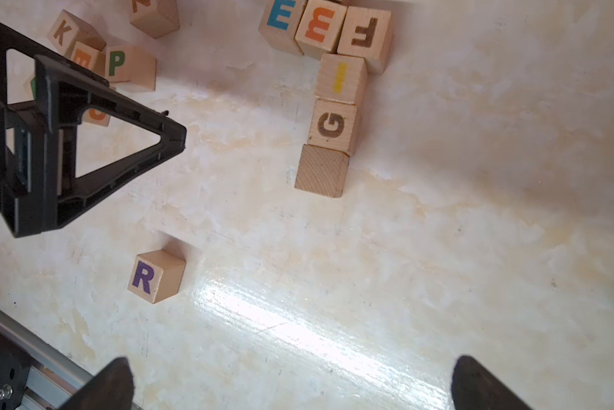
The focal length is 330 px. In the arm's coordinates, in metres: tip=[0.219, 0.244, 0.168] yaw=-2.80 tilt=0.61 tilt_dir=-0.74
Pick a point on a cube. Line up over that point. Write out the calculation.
Cube: pixel (156, 267)
Going straight down, the gripper lands at: (355, 279)
Gap right in the image ~ -0.152 m
Gap up in the image ~ 0.003 m
Image right, in the arm's axes = (cos(yaw), sin(yaw)) = (cos(-2.80), sin(-2.80)) = (-0.942, -0.335)
Image up, in the arm's axes = (-sin(yaw), cos(yaw)) = (0.335, -0.942)
Move = gap right * image right + gap up * image up = -0.152 * (-0.942, -0.335) + 0.003 * (0.335, -0.942) = (0.144, 0.048) m
Target = tip + move = (0.219, 0.244) + (0.144, 0.048) = (0.363, 0.292) m
Length of the move = sqrt(0.144**2 + 0.048**2) = 0.152 m
Already lined up (within 0.02 m)? 0.152 >= 0.02, so no
